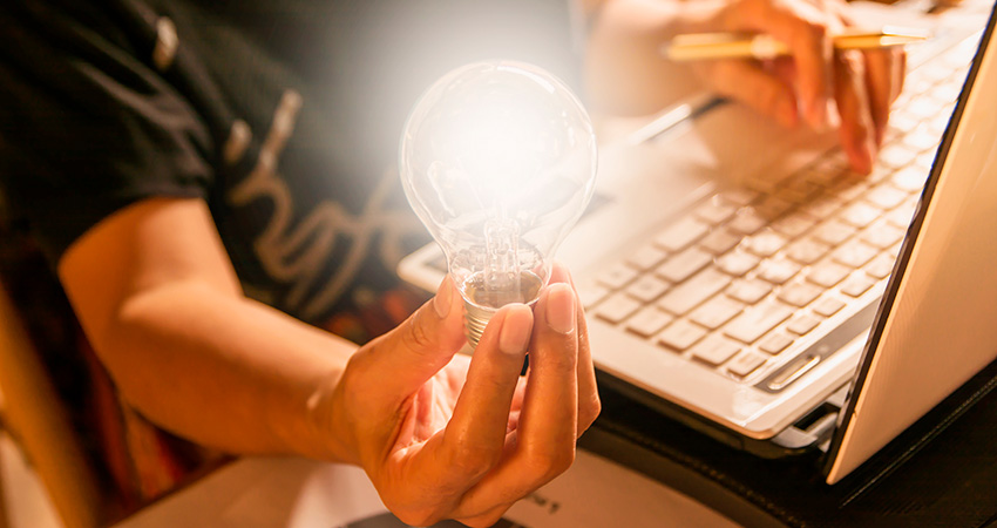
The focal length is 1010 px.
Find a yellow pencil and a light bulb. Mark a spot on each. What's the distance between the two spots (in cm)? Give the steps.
Yellow pencil: pixel (774, 46), depth ≈ 52.6 cm
Light bulb: pixel (497, 178), depth ≈ 33.7 cm
Difference across the image ≈ 16.6 cm
Depth difference = 52.6 - 33.7 = 18.9 cm
Straight-line distance = sqrt(difference across the image^2 + depth difference^2) = sqrt(16.6^2 + 18.9^2) = 25.2 cm
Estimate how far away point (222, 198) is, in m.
0.557
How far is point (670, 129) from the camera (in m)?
0.539
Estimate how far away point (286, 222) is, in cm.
57.0
